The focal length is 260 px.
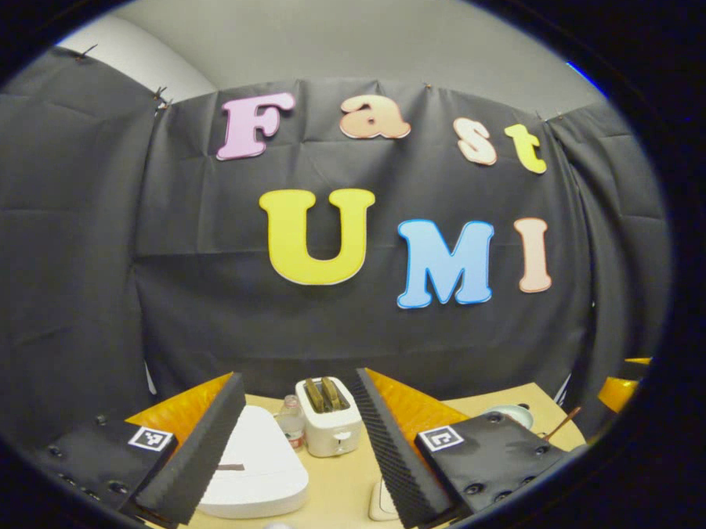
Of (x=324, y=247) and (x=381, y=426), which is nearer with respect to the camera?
(x=381, y=426)

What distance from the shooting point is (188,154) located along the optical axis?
0.740m

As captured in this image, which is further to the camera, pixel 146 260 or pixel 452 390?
pixel 452 390

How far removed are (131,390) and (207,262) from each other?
0.688m

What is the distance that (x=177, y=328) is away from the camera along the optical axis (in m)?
0.728

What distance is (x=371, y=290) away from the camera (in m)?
0.796

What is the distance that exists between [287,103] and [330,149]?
0.320 meters

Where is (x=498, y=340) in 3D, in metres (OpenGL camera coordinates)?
(0.591, -0.322, -0.823)

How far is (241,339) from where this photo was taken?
76.1 centimetres

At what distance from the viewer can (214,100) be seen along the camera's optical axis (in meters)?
0.761

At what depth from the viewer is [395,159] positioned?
791 millimetres

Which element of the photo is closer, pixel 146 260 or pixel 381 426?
pixel 381 426

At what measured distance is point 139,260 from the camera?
0.700 meters

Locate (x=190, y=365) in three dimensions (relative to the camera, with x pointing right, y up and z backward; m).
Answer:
(-0.605, -0.451, -0.738)

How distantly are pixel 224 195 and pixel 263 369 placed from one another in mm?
723

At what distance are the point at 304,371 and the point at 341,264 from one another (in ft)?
1.453

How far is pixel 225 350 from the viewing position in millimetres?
757

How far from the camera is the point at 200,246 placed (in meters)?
0.741

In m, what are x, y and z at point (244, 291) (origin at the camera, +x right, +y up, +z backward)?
(-0.350, -0.102, -0.756)

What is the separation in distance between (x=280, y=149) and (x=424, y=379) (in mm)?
1089

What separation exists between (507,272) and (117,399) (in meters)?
1.547
